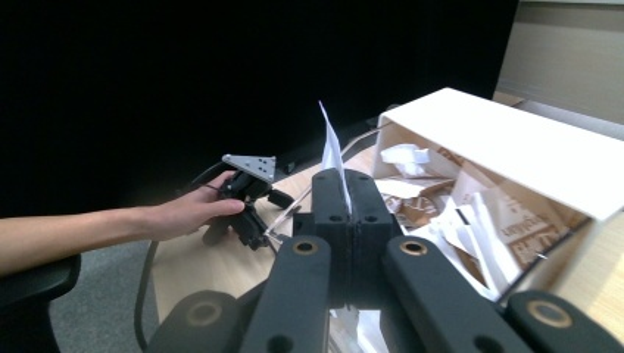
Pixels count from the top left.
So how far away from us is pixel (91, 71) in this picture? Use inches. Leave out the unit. 21.1
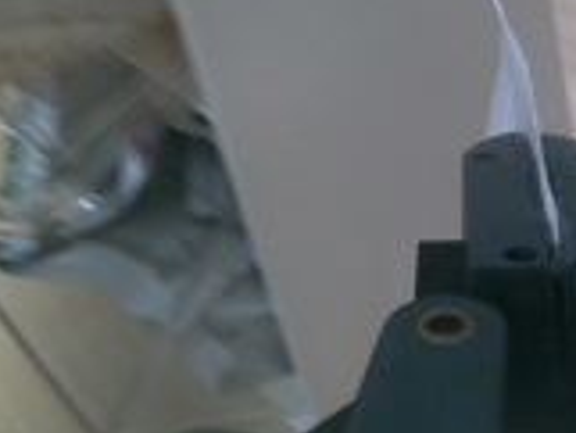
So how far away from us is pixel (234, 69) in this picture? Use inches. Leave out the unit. 5.8
